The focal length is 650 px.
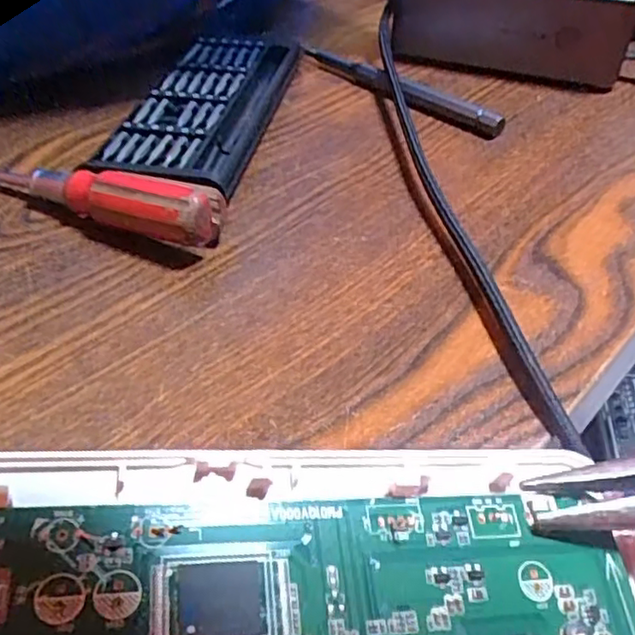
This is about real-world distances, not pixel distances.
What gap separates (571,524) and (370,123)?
0.244m

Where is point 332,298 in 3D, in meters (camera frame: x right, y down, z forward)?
(0.005, -0.007, 0.232)

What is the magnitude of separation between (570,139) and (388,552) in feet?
0.847

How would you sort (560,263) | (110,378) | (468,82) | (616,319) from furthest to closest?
(468,82)
(560,263)
(616,319)
(110,378)

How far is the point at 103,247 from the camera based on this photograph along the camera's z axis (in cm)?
25.0

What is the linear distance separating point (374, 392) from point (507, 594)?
0.088m

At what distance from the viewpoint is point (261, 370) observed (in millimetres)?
206

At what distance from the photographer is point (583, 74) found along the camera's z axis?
351 mm

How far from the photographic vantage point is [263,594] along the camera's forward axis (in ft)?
0.352

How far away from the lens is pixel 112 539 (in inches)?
4.12

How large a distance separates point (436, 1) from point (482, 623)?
0.331 meters

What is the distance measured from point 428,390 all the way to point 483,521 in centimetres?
7.8

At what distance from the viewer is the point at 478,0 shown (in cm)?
34.9

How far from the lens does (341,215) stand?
0.882ft

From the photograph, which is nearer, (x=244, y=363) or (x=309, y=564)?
(x=309, y=564)

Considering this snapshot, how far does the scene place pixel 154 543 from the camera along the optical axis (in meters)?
0.106

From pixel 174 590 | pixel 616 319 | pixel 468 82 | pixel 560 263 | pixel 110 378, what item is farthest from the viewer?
pixel 468 82

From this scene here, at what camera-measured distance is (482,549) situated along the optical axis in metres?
0.122

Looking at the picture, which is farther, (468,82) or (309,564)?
(468,82)

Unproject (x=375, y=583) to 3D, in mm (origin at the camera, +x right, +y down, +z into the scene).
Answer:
(10, 47, 114)

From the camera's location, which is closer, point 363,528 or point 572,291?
point 363,528

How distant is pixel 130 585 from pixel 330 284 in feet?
0.490

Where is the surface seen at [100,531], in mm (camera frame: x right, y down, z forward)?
(-35, 35, 105)
